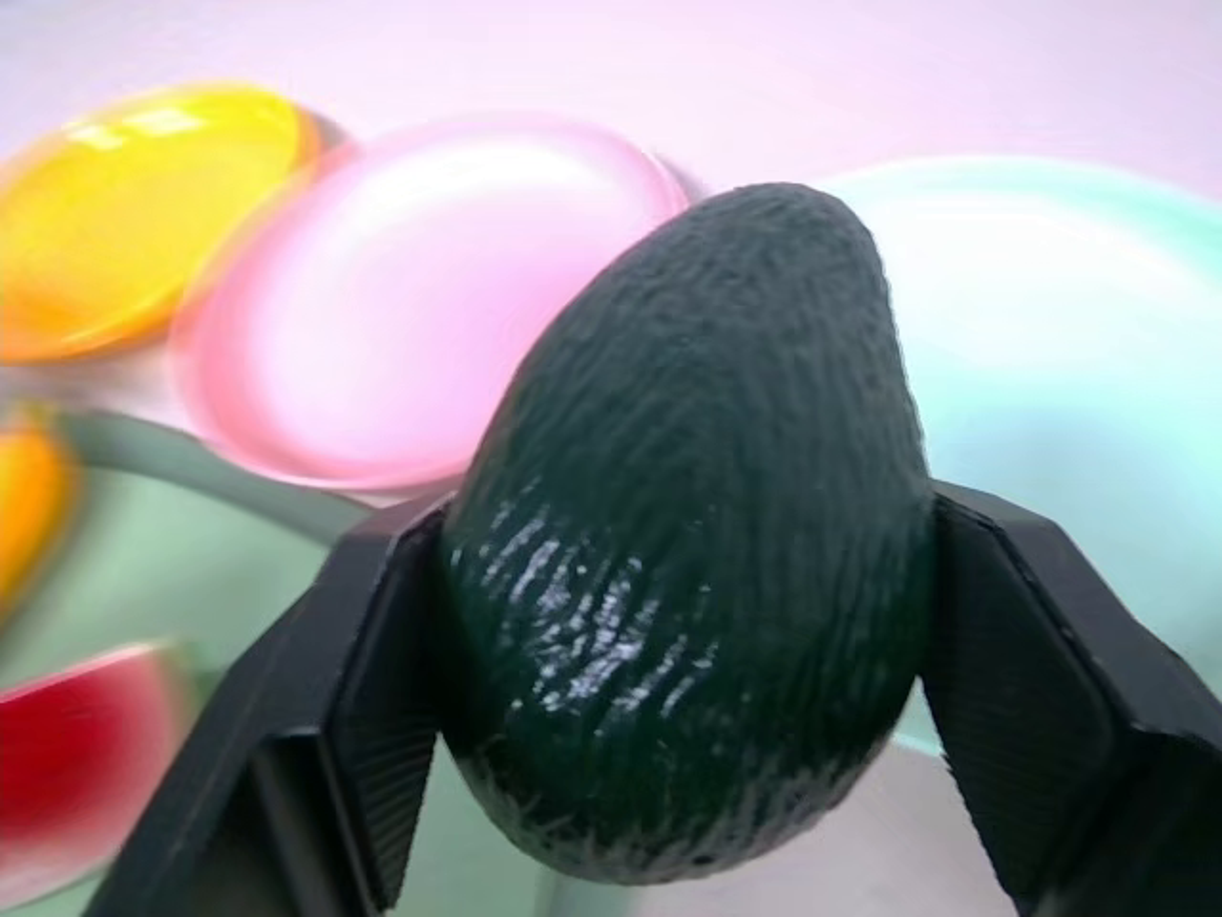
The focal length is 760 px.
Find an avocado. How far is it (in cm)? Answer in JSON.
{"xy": [684, 554], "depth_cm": 6.8}
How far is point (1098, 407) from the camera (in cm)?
20.7
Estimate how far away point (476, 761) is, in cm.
7.4
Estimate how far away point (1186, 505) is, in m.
0.188
